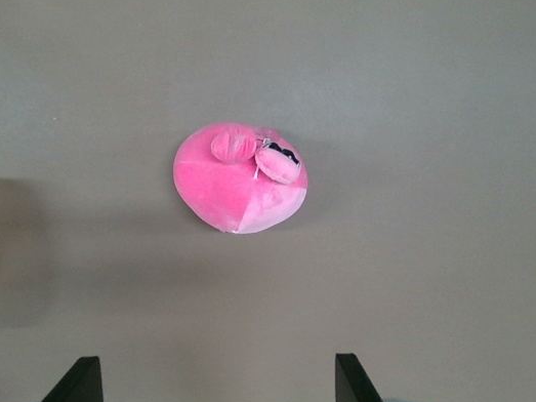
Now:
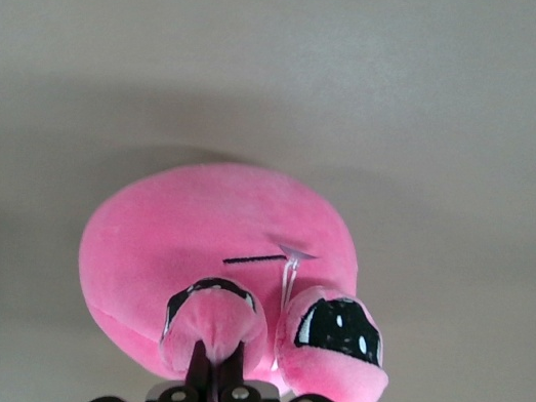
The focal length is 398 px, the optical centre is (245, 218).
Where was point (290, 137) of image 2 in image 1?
[257, 116]
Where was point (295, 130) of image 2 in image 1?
[259, 111]
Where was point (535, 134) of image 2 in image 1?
[401, 90]
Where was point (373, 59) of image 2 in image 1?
[296, 63]
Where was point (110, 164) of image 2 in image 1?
[149, 151]
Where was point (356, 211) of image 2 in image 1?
[306, 156]
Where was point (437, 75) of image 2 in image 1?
[334, 66]
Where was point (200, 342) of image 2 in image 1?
moved
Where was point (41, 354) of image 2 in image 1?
[111, 297]
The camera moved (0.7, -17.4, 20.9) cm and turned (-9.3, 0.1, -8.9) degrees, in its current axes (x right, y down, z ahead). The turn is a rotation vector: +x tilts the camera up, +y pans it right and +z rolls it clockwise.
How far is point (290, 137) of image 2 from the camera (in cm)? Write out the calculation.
Same point in image 1: (257, 116)
Lens distortion: small
With the camera's turn undone = (257, 116) rotated by (9.3, -0.1, 8.9) degrees = (279, 47)
Parallax in y = 47 - 137 = -90 px
Pixels from centre = 47 - 218 = -171 px
Depth = (focal length × move down - pixels from centre × move ahead) / parallax = (398 × (-17.4) - (-171) × 20.9) / (-90) = (-6925.2 - (-3573.9)) / (-90) = -3351.3 / (-90) = 37.2 cm
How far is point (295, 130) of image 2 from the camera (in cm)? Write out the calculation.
Same point in image 1: (259, 111)
Lens distortion: small
With the camera's turn undone = (259, 111) rotated by (9.3, -0.1, 8.9) degrees = (282, 42)
Parallax in y = 42 - 130 = -88 px
Pixels from centre = 42 - 218 = -176 px
Depth = (focal length × move down - pixels from centre × move ahead) / parallax = (398 × (-17.4) - (-176) × 20.9) / (-88) = (-6925.2 - (-3678.4)) / (-88) = -3246.8 / (-88) = 36.9 cm
